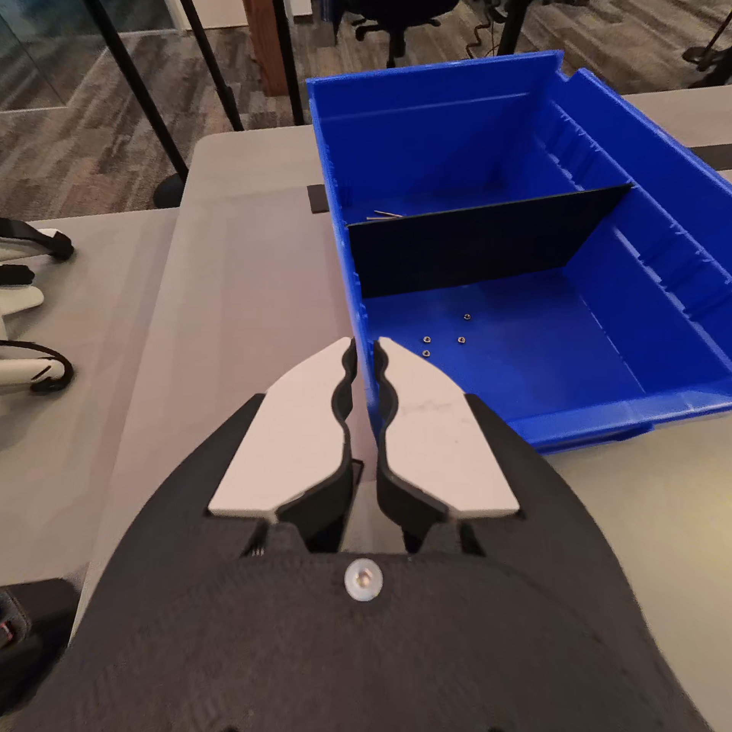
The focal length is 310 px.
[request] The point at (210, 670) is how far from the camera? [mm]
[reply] 40 millimetres.
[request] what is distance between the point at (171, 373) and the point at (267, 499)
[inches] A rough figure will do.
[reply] 8 inches.
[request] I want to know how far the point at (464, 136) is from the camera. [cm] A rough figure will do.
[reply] 29 centimetres.
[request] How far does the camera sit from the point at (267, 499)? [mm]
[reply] 65 millimetres.
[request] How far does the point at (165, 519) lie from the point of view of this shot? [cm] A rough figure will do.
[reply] 6 centimetres.
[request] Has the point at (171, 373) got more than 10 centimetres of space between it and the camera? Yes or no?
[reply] Yes.
